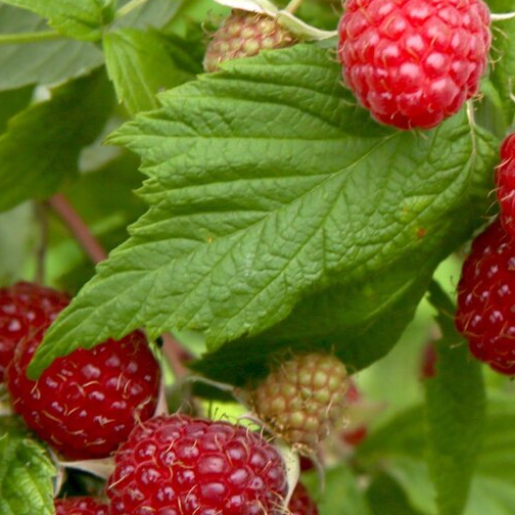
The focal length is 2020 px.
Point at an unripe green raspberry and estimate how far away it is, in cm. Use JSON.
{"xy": [303, 399], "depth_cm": 25.8}
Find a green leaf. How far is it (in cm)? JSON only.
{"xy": [273, 201], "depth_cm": 25.1}
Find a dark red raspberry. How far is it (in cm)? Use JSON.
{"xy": [194, 488], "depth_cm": 24.5}
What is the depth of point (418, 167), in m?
0.254
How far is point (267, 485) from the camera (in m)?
0.253
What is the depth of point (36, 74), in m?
0.289
